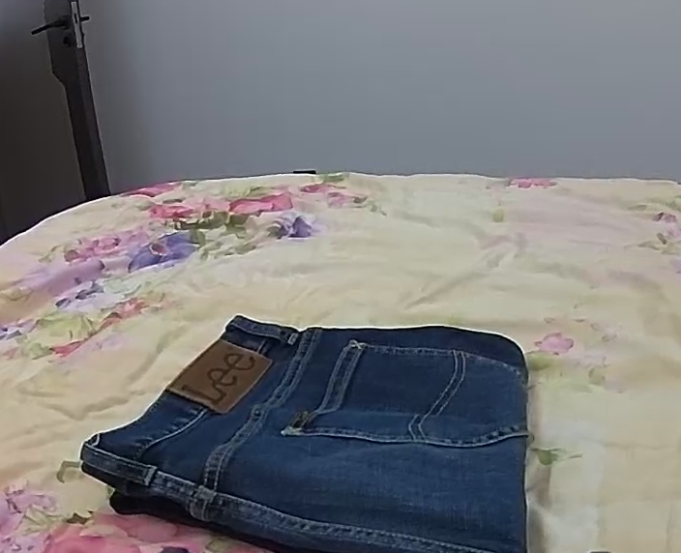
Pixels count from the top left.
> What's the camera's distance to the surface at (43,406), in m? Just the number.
0.571
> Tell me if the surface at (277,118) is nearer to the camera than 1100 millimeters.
No.
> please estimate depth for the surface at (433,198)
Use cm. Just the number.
103.8
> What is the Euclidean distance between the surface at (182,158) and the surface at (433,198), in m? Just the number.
1.682
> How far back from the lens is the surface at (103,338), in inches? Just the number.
26.8
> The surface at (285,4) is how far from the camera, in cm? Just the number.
218.1
